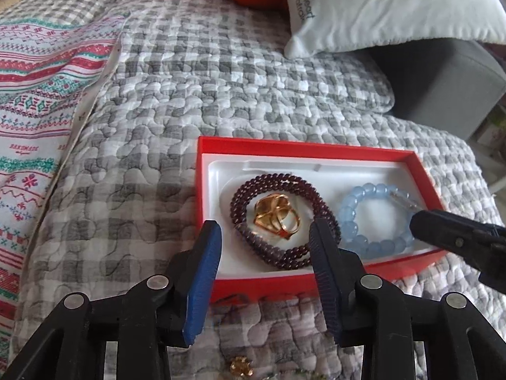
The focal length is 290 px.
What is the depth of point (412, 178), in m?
0.226
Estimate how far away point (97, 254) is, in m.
0.161
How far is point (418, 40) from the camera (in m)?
0.402
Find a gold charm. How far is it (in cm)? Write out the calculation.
Pixel: (272, 207)
Endpoints: (269, 231), (287, 196)
Apparent size = √((287 - 269)² + (231 - 196)²) = 39 px
True size ≈ 2.4 cm
Depth = focal length × true size / apparent size = 290 × 2.4 / 39 = 17.8 cm
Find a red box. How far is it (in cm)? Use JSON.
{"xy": [244, 279], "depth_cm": 12.2}
